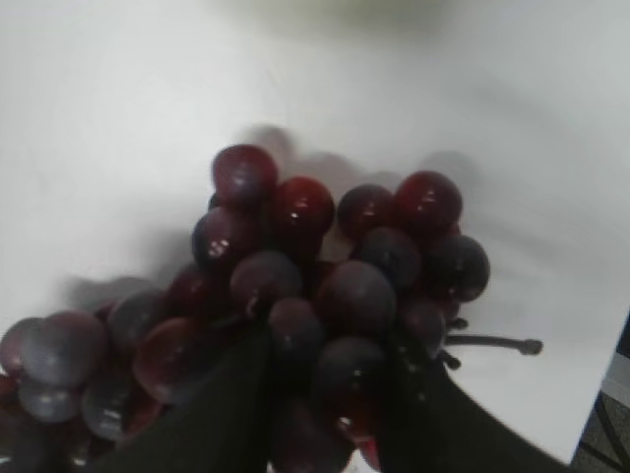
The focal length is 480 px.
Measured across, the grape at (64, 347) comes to 2.1 centimetres.
